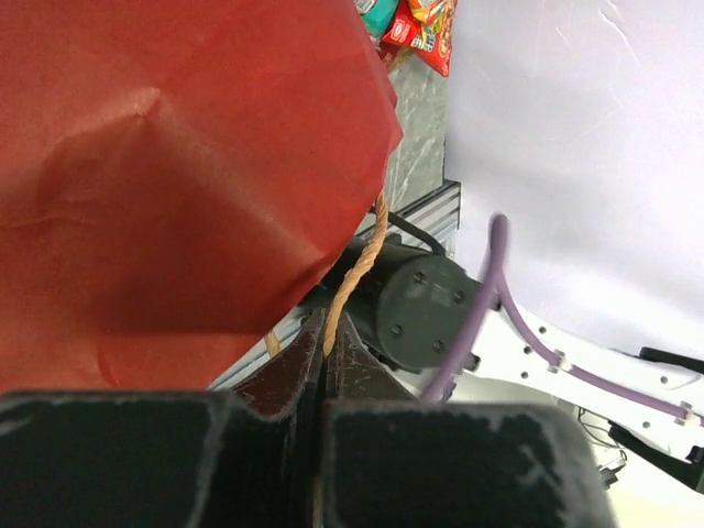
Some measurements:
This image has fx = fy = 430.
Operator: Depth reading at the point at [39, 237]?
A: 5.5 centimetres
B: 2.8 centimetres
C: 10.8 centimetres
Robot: C
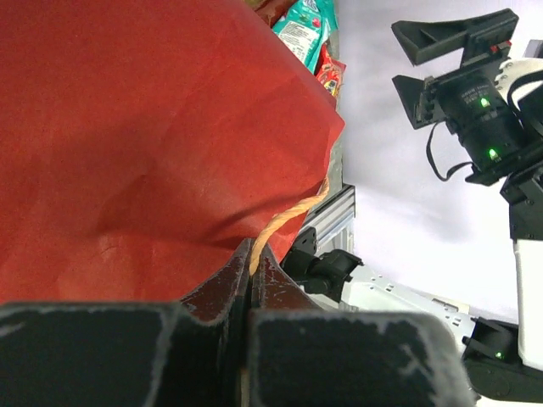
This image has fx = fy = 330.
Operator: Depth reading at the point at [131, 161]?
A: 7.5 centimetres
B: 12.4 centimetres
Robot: B
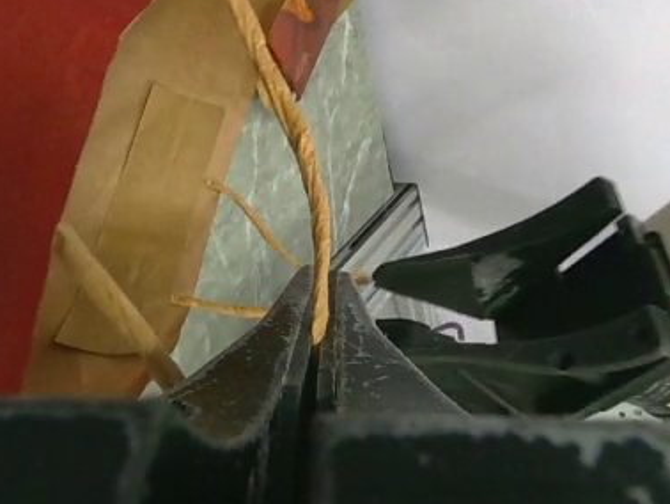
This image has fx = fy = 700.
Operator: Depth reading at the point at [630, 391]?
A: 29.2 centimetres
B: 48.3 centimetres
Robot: A
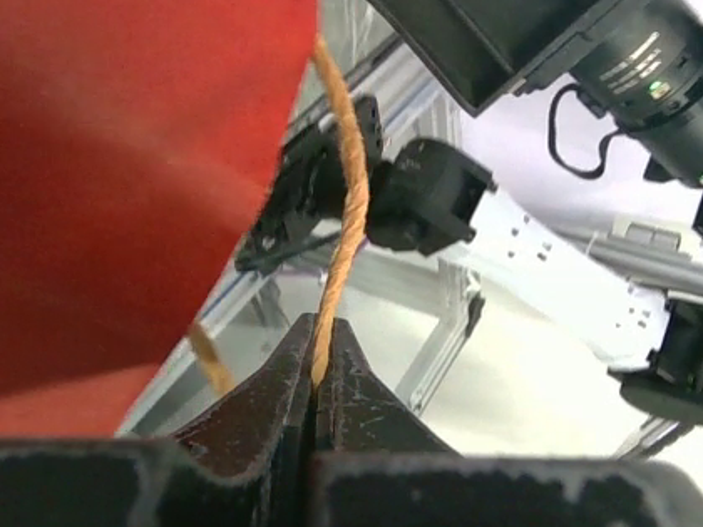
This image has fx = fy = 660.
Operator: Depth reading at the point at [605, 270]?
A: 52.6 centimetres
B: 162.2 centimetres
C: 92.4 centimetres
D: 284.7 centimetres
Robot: A
